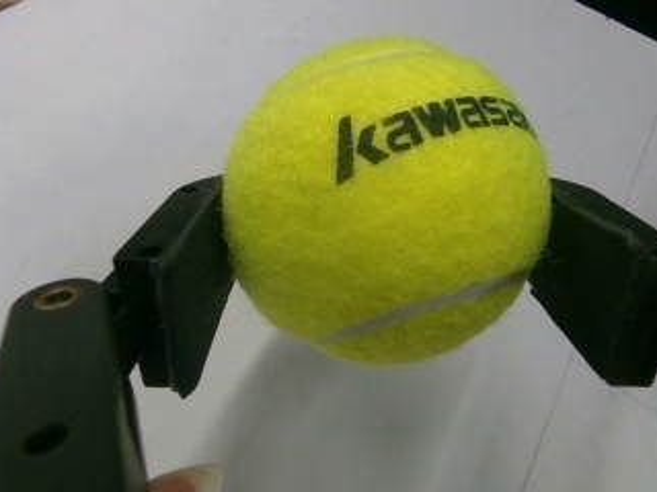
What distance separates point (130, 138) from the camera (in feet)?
0.64

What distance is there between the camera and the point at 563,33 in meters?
0.27

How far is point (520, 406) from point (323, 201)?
12.6 cm

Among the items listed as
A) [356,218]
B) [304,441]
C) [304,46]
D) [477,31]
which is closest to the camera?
[356,218]

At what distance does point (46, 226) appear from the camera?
0.556 ft

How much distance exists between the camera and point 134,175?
18.5cm

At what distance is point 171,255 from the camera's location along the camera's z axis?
7.6 cm

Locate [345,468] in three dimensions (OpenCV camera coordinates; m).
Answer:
(0.006, 0.070, 0.140)

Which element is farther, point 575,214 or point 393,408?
point 393,408

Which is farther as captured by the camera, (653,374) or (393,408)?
(393,408)

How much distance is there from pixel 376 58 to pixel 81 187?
0.15 meters

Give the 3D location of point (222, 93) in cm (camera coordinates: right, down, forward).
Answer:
(-5.0, -7.3, 21.4)

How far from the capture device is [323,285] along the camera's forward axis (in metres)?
0.08

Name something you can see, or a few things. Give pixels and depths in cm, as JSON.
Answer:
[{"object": "yellow tennis ball", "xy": [382, 193], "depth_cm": 7.1}]

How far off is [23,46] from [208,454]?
0.20m

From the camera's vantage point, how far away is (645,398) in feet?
0.54

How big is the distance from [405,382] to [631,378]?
0.08 metres

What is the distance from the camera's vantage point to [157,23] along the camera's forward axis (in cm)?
23.3
